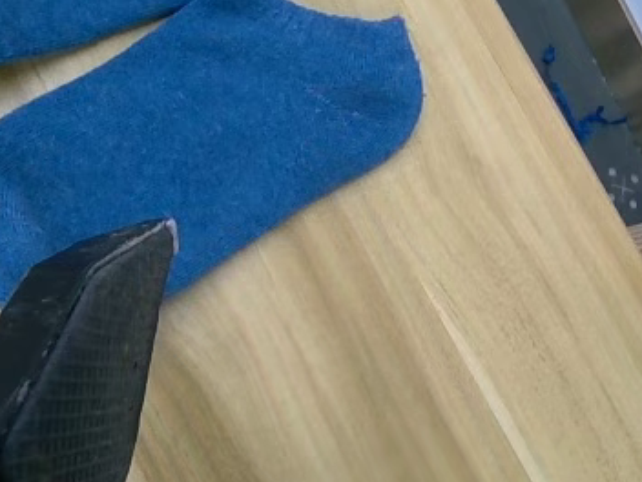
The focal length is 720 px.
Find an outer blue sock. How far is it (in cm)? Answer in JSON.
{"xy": [179, 137], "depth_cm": 23.5}
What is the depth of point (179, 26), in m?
0.249
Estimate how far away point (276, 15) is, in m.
0.269
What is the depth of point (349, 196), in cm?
26.3
